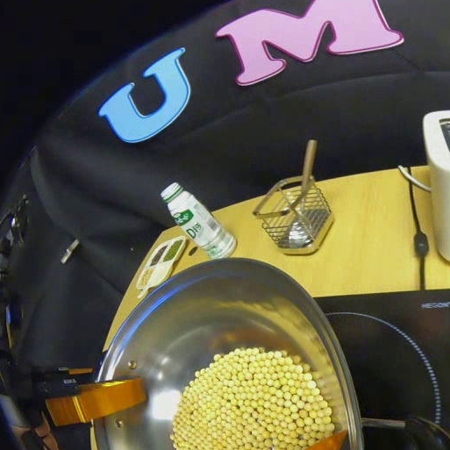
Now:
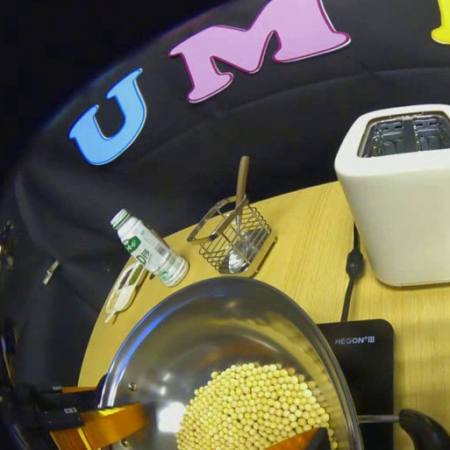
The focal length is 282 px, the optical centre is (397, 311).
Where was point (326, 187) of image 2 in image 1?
[377, 175]
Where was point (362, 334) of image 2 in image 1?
[446, 300]
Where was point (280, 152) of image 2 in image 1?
[327, 139]
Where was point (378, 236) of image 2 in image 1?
[449, 222]
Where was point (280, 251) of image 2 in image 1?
[339, 230]
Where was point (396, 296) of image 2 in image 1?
out of view
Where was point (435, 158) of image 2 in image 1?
out of view
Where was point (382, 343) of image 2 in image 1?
out of view
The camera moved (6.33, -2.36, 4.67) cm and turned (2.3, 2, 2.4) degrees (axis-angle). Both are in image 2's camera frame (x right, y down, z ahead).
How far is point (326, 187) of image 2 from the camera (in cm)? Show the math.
In image 1: (377, 175)
Lens distortion: too large to triangulate
Depth ≈ 48.6 cm
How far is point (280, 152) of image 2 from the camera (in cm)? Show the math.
In image 1: (327, 139)
Lens distortion: too large to triangulate
Depth ≈ 50.1 cm
